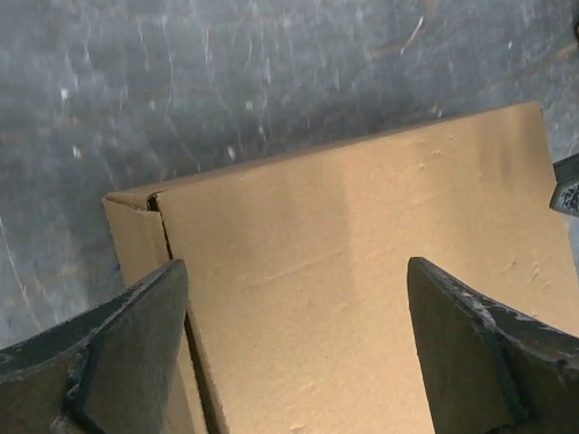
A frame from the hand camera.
[request] Give the depth of pixel (176, 345) relative to the camera.
[a] 0.294 metres [b] 0.134 metres
[reply] [b]
[request] Measured from the camera, is pixel (178, 148) farther than pixel (26, 346)?
[a] Yes [b] No
[reply] [a]
[request] Need to know if pixel (89, 340) is further from the camera than pixel (7, 10).
[a] No [b] Yes
[reply] [a]
